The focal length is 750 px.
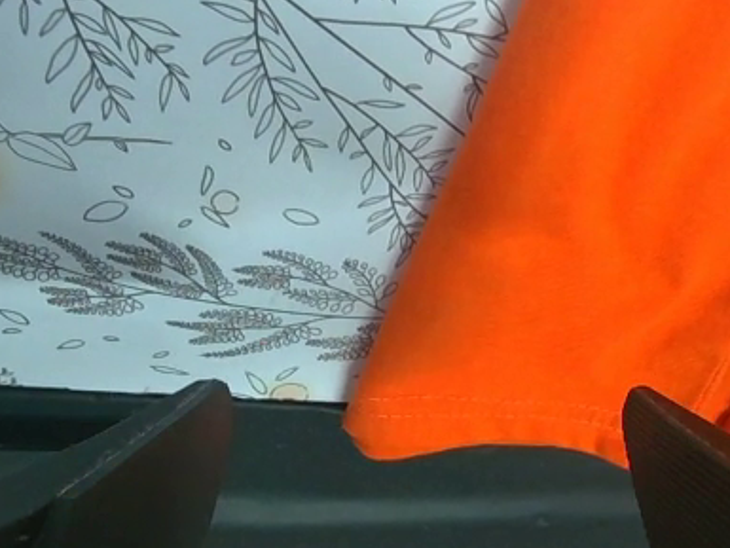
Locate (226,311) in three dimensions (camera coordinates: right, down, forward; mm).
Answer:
(-33, 9, 180)

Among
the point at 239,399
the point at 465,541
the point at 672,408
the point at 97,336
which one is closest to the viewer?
the point at 672,408

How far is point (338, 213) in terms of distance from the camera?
0.17 meters

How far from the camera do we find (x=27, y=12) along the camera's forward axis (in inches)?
5.00

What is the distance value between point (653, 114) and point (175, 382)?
132 mm

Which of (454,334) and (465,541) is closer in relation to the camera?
(454,334)

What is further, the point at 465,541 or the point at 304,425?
the point at 465,541

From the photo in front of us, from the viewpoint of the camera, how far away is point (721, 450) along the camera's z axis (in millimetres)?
97

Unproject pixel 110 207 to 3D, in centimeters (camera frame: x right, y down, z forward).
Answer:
(-5.1, -1.3, 15.5)

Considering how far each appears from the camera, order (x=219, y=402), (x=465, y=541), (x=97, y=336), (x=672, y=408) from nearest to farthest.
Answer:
1. (x=672, y=408)
2. (x=219, y=402)
3. (x=97, y=336)
4. (x=465, y=541)

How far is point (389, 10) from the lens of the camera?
0.14 m

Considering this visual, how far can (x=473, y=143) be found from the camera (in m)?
0.16

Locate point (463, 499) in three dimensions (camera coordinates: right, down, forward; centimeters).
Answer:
(3.6, 8.2, 26.3)

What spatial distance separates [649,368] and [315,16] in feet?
0.49

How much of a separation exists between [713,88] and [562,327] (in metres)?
0.07

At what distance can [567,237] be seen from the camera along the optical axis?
0.18 m

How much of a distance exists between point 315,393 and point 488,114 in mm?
94

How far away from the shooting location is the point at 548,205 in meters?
0.17

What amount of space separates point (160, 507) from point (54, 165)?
7.0 cm

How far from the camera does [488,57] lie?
0.15 meters

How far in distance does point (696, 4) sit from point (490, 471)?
16.7 centimetres

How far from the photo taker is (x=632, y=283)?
0.638 feet

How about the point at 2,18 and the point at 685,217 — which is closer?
the point at 2,18
